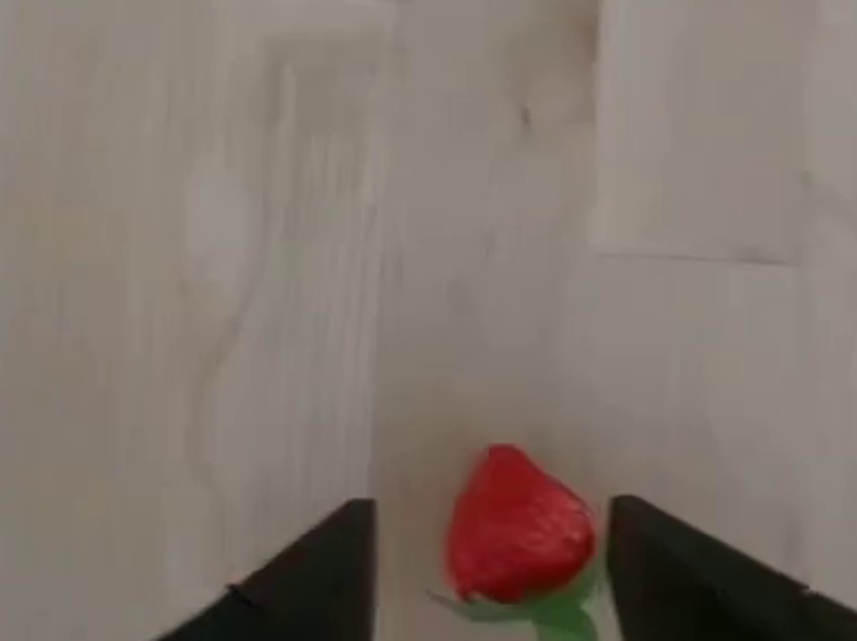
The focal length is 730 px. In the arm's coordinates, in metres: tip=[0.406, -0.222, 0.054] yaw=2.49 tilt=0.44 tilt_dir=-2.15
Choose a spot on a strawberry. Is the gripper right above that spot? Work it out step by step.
Strawberry: pixel (523, 564)
Going straight down, the gripper lands at: (479, 513)
Offset right in the image ≈ 0.008 m
Offset up in the image ≈ -0.009 m
Image right, in the arm's axes = (cos(yaw), sin(yaw)) = (cos(2.49), sin(2.49)) = (-0.795, 0.606)
Image up, in the arm's axes = (-sin(yaw), cos(yaw)) = (-0.606, -0.795)
Move = offset right * image right + offset up * image up = 0.008 * (-0.795, 0.606) + (-0.009) * (-0.606, -0.795) = (-0.001, 0.012) m
Target = tip + move = (0.406, -0.222) + (-0.001, 0.012) = (0.405, -0.210) m
Distance to move = sqrt((-0.001)^2 + 0.012^2) = 0.012 m
Lined up (within 0.02 m)? 0.012 < 0.02, so yes
